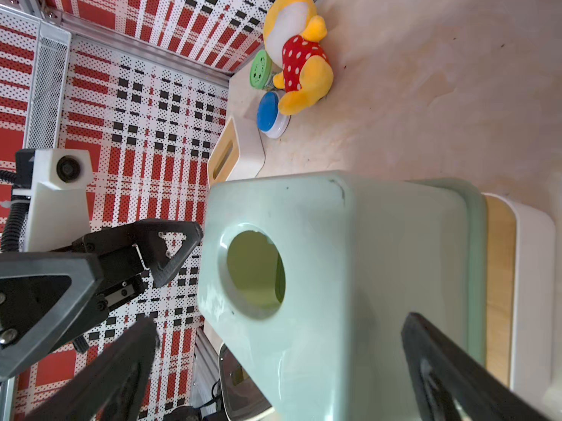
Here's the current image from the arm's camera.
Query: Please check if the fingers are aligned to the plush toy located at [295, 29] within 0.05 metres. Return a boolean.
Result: False
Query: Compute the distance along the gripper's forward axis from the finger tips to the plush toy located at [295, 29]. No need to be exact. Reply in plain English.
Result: Moving straight along its axis, the tool tip reaches the level of the plush toy located at [295, 29] after 0.39 metres.
